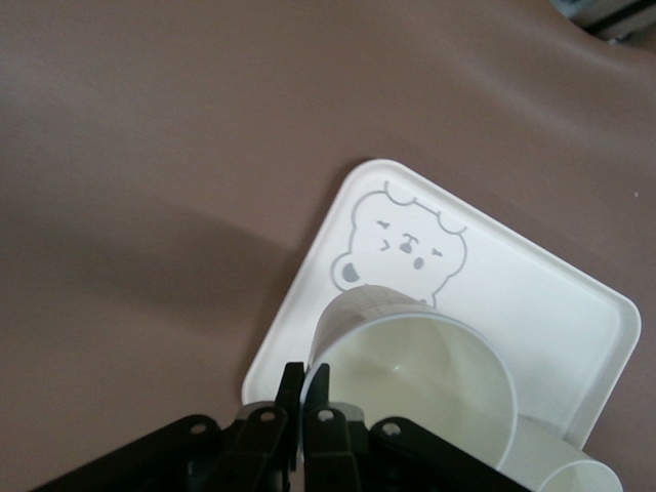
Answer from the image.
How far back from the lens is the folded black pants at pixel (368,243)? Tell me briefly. I can't tell, because I don't see any folded black pants.
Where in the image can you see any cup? (420,378)
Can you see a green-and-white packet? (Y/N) N
